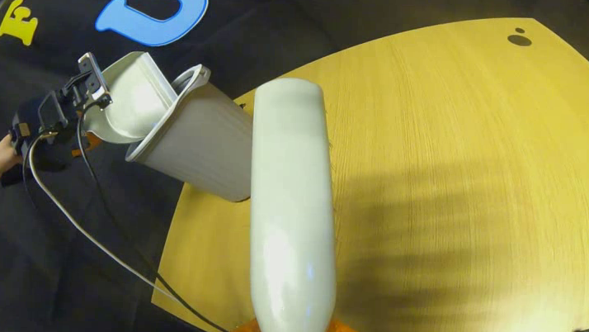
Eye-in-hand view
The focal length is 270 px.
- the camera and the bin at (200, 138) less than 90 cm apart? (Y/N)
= Y
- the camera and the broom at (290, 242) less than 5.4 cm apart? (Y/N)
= N
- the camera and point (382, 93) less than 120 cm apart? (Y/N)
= Y
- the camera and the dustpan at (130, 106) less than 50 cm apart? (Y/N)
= Y
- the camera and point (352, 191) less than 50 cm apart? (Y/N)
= Y
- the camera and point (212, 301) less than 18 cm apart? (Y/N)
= N
